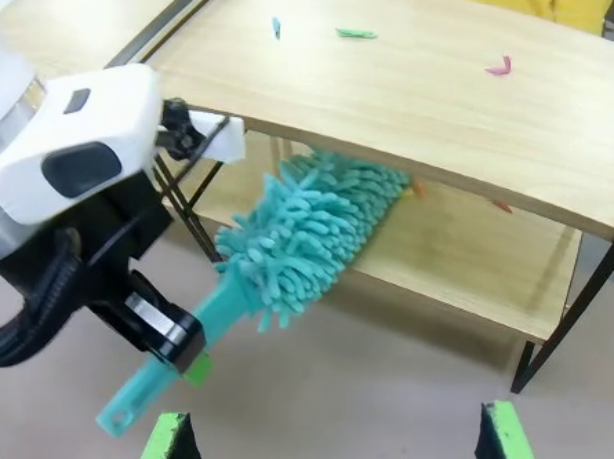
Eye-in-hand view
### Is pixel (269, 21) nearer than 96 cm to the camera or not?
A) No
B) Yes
B

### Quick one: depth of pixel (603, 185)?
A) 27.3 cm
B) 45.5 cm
A

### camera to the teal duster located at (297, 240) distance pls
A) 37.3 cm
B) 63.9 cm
A

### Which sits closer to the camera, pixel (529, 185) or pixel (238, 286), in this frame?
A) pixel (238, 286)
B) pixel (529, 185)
B

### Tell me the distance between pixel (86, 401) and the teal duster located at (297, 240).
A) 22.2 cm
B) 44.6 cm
B

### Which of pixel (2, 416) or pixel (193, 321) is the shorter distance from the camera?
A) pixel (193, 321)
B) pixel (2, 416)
A

